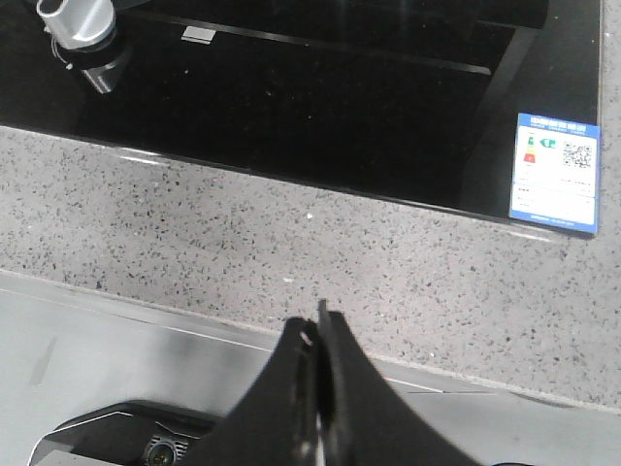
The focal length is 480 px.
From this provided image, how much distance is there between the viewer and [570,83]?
11.30 inches

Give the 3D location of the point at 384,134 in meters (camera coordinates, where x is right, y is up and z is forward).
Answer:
(0.045, 0.051, 0.279)

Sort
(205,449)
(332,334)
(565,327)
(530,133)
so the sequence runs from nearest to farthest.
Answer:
(205,449), (332,334), (565,327), (530,133)

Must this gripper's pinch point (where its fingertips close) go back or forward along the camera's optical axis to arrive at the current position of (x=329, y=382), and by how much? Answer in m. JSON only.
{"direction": "back", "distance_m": 0.029}

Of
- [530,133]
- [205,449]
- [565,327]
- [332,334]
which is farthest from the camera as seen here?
[530,133]

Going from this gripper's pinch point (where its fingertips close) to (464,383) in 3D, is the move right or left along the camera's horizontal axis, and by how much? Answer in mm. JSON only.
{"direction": "right", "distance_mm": 75}

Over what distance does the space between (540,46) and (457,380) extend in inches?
8.17

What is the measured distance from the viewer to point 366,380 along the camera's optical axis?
83mm

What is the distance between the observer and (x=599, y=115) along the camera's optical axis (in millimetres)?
279

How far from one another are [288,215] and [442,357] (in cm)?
11.0

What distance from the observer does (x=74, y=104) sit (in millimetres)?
292

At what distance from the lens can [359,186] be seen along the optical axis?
0.27 meters

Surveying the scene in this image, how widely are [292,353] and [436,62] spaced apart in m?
0.25

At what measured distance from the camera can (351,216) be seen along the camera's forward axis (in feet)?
0.88

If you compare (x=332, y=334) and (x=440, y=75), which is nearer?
(x=332, y=334)

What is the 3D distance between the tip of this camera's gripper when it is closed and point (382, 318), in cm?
13.7

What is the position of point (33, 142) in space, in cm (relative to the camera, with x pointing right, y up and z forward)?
(-16.2, 4.7, 28.5)

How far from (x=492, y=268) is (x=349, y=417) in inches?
8.05

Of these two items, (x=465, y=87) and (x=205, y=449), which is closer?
(x=205, y=449)

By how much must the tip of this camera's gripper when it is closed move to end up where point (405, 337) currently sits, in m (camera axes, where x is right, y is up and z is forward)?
(0.047, -0.027, 0.128)

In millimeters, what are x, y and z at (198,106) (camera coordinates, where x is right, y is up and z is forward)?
(-66, 70, 289)

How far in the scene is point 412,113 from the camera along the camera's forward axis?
0.929 feet

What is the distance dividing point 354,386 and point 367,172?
0.20m

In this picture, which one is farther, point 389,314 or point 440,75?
point 440,75

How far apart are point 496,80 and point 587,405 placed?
18.4cm

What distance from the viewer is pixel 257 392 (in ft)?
0.26

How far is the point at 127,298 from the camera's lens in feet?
0.83
